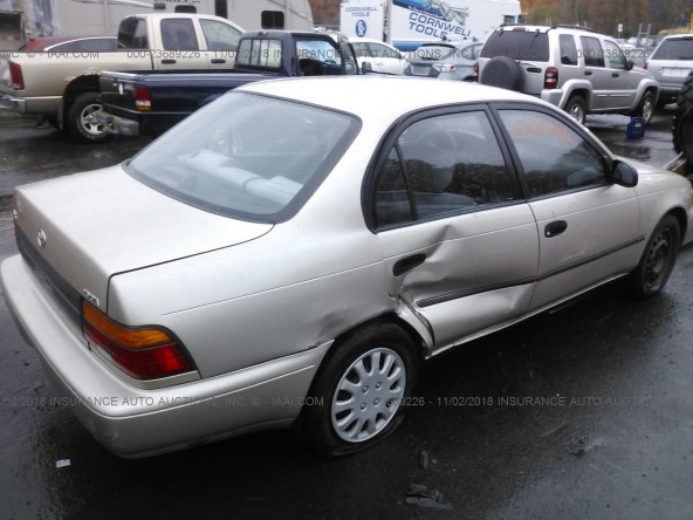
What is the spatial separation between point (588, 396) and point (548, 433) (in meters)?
0.47

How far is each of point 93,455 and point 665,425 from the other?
281cm

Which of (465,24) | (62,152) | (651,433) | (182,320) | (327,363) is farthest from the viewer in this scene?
(465,24)

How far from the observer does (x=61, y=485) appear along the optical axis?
2595 millimetres

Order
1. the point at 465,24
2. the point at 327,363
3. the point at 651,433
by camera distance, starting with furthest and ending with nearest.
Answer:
the point at 465,24 > the point at 651,433 > the point at 327,363

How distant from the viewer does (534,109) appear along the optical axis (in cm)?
352

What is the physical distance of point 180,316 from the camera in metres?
2.12

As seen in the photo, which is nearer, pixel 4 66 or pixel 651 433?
pixel 651 433

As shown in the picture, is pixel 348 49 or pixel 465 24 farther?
pixel 465 24

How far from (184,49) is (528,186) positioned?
8.58 m

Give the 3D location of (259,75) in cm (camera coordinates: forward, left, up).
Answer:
(843, 120, 253)

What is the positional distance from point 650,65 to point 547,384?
553 inches

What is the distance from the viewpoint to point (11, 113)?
1315cm

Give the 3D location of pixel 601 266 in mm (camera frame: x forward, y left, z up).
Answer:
(3849, -1587, -40)

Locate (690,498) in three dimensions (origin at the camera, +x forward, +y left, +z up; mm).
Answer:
(2696, -1498, -1039)

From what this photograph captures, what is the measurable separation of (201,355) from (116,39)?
34.4ft

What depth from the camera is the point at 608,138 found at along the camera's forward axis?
466 inches

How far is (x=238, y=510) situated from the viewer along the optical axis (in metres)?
2.51

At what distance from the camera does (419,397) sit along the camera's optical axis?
3324mm

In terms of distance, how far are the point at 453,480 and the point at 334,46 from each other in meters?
7.61

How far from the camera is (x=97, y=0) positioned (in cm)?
1579

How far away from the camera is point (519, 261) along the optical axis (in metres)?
3.23

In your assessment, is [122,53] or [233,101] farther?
[122,53]
